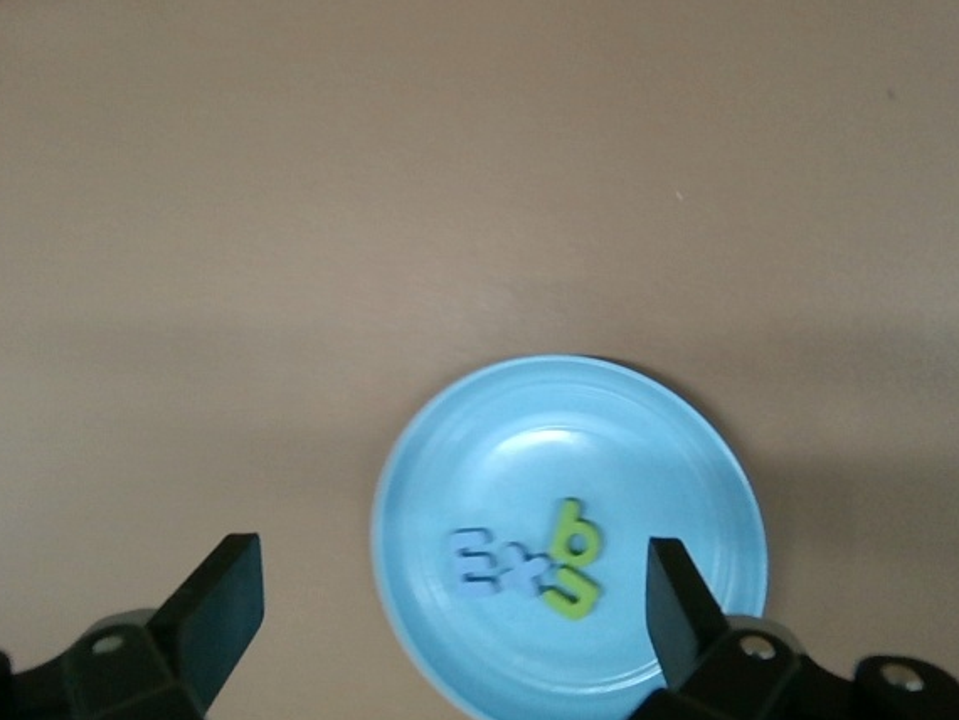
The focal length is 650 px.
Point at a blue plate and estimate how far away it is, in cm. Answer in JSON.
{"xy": [529, 487], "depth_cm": 35.2}
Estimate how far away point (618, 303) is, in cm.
34.7
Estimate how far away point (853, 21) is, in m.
0.32
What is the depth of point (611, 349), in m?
0.35
